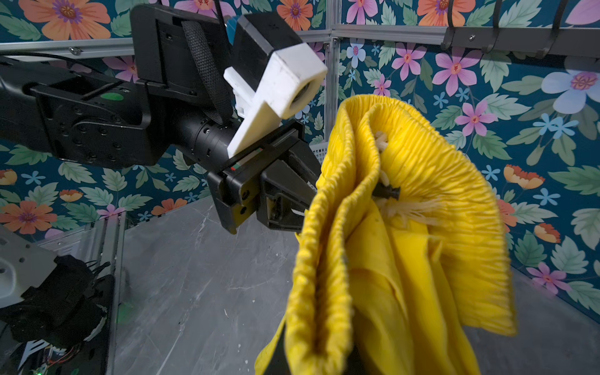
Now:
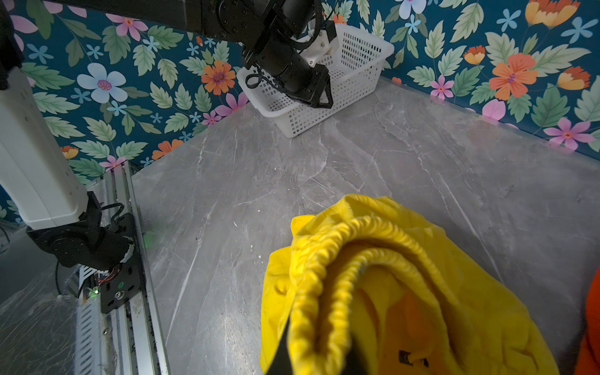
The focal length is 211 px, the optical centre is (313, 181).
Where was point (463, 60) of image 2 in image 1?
hidden
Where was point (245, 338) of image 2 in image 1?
out of view
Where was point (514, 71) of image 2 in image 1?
[499, 212]
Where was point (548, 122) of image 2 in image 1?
[530, 262]
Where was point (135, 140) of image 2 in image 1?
[142, 193]
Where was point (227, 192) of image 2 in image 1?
[223, 271]
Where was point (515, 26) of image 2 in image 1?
[496, 179]
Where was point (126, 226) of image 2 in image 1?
[103, 291]
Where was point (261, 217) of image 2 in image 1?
[255, 310]
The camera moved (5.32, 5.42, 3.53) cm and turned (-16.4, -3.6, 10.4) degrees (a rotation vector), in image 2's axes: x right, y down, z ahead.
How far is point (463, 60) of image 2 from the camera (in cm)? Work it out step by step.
Same point in image 1: hidden, so can't triangulate
Depth ≈ 46.0 cm
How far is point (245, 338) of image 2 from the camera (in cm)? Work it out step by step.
Same point in image 1: out of view, so can't triangulate
Depth ≈ 30.9 cm
